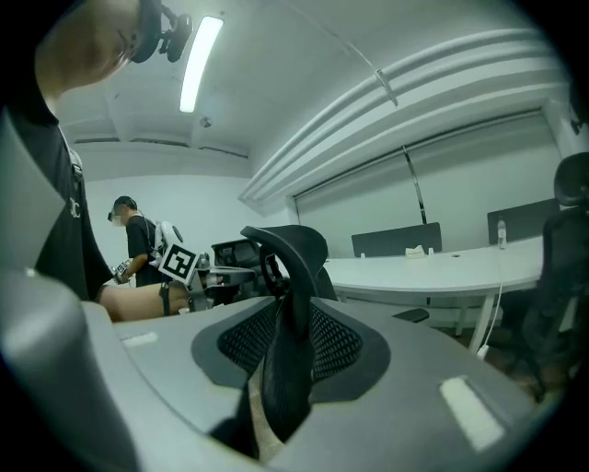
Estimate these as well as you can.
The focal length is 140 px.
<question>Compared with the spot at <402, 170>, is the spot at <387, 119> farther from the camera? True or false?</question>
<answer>False</answer>
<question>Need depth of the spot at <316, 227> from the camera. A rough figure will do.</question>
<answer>~7 feet</answer>
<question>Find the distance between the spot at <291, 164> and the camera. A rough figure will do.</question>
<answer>~5 feet</answer>
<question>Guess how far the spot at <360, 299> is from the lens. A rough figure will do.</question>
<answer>~5 feet</answer>
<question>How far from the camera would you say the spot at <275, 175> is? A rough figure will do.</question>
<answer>~6 feet</answer>
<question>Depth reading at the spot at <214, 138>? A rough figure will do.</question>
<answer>~8 feet</answer>
